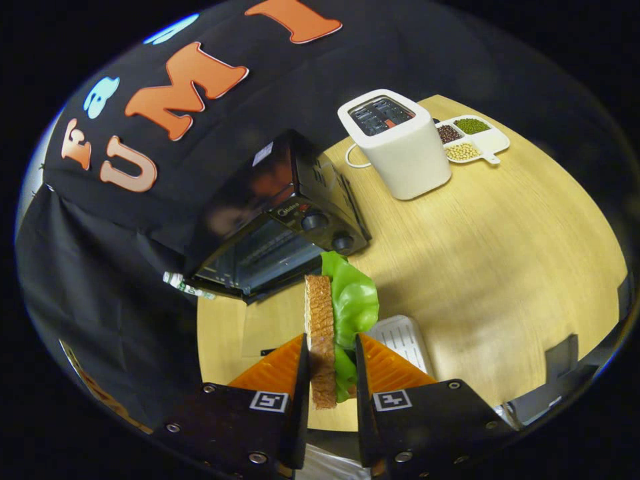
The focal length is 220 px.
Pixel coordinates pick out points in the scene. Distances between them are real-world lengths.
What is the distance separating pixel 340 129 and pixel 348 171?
8.24 inches

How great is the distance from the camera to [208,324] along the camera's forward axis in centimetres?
59.9

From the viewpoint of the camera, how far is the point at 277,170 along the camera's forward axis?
0.290 meters

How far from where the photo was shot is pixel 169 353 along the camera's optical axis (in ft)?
2.134

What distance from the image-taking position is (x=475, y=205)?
0.284 m

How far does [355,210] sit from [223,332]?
0.521m

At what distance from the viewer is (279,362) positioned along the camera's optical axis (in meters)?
0.099

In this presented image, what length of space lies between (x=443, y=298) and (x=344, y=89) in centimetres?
62.6

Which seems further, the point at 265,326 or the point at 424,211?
the point at 265,326

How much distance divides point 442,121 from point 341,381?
0.577 metres

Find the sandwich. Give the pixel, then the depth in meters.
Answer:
[333, 327], 0.130 meters

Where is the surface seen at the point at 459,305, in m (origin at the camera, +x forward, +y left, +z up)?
(0.240, -0.188, -0.100)

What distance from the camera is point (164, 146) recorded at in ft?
1.725

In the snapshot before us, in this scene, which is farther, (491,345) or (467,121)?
(467,121)

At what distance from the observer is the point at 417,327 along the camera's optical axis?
0.788 ft

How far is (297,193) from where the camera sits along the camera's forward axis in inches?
9.40

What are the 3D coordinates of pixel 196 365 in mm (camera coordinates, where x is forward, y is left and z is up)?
(709, 570, -639)

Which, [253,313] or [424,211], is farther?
[253,313]
